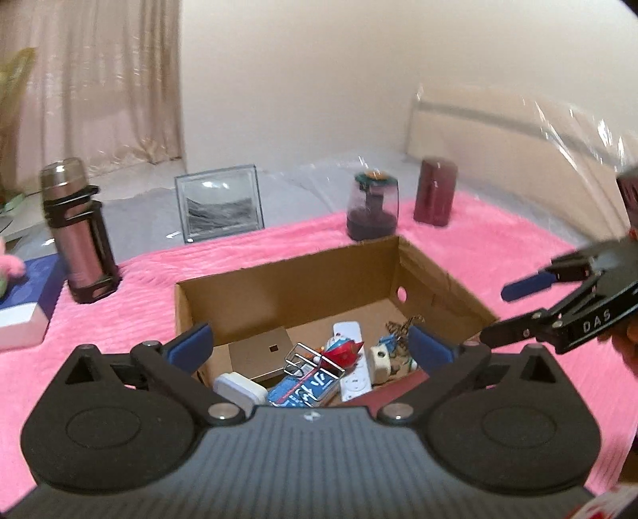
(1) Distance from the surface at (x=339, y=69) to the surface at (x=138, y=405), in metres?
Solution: Best guess: 1.506 metres.
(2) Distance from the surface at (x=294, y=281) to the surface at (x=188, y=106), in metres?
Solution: Best guess: 1.011 metres.
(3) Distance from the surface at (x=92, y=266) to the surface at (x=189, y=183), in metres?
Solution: Best guess: 0.323 metres.
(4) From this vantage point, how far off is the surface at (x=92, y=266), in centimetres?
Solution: About 47.9 centimetres.
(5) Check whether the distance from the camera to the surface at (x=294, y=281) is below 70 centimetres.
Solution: yep
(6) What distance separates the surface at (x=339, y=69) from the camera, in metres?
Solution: Roughly 1.234 metres from the viewpoint.
